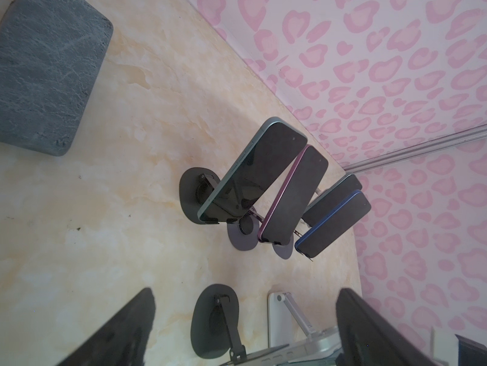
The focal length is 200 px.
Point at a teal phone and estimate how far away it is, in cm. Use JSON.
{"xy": [278, 142], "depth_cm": 20.8}
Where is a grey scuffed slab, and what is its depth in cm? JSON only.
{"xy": [26, 92], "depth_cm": 16.9}
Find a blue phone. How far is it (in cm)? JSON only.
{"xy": [353, 207], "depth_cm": 35.6}
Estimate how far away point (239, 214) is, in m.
0.281
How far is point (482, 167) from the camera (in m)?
0.652
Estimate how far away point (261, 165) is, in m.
0.222
